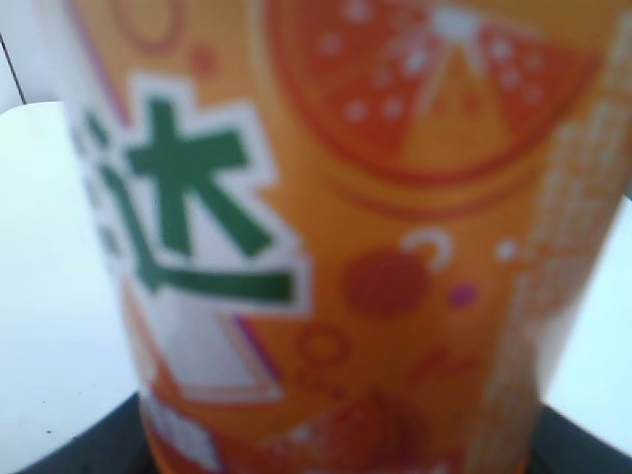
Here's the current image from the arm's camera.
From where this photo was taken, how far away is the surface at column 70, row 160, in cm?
45.9 cm
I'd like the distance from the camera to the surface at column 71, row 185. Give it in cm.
41.3 cm
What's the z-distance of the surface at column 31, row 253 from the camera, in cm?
32.5 cm
